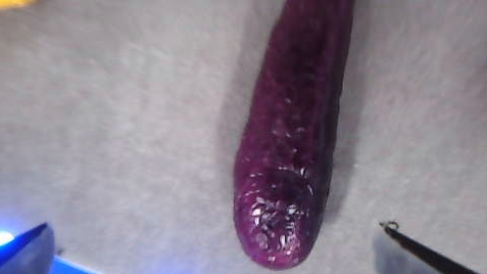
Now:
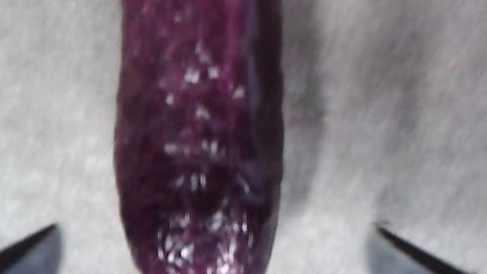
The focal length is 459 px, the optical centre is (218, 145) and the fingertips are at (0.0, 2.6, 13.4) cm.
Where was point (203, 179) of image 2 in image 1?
[288, 184]
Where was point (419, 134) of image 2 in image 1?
[410, 181]
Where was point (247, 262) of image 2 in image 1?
[305, 235]
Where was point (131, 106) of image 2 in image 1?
[252, 141]
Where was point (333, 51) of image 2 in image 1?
[365, 126]
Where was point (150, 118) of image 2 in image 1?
[263, 148]
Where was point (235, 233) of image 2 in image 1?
[302, 217]
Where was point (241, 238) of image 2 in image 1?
[304, 221]
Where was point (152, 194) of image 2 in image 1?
[258, 189]
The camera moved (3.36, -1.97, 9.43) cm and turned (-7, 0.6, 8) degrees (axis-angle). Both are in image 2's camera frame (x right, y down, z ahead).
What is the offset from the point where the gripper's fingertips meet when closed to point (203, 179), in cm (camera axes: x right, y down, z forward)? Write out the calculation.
Match in image 1: (288, 184)
Lens distortion: small
Without the rotation = (288, 184) rotated by (7, -0.6, -8) degrees = (284, 118)
Parallax in x = 284 - 203 = 81 px
Pixels from centre = 284 - 218 = 66 px
Depth = (focal length × move right - pixels from centre × move ahead) / parallax = (459 × 3.36 - 66 × 9.43) / 81 = (1542.24 - 622.38) / 81 = 919.86 / 81 = 11.4 cm
Right of the camera = (x - centre x) × depth / focal length = (203 - 218) × 11.4 / 459 = -0.4 cm
Down from the camera = (y - centre y) × depth / focal length = (179 - 145) × 11.4 / 459 = 0.8 cm
Offset = (right, down, depth) - fingertips = (-0.4, 0.8, 11.4) - (0.0, 2.6, 13.4) = (-0.4, -1.8, -2.0) cm
Would the fingertips close on that exact spot? no
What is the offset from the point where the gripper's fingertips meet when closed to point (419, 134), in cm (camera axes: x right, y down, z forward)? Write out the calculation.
Match in image 1: (410, 181)
Lens distortion: small
Without the rotation = (410, 181) rotated by (7, -0.6, -8) degrees = (404, 98)
Parallax in y = 98 - 134 = -36 px
Pixels from centre = 98 - 145 = -47 px
Depth = (focal length × move down - pixels from centre × move ahead) / parallax = (459 × (-1.97) - (-47) × 9.43) / (-36) = (-904.23 - (-443.21)) / (-36) = -461.02 / (-36) = 12.8 cm
Right of the camera = (x - centre x) × depth / focal length = (419 - 218) × 12.8 / 459 = 5.6 cm
Down from the camera = (y - centre y) × depth / focal length = (134 - 145) × 12.8 / 459 = -0.3 cm
Offset = (right, down, depth) - fingertips = (5.6, -0.3, 12.8) - (0.0, 2.6, 13.4) = (5.6, -2.9, -0.6) cm
Would the fingertips close on that exact spot? no
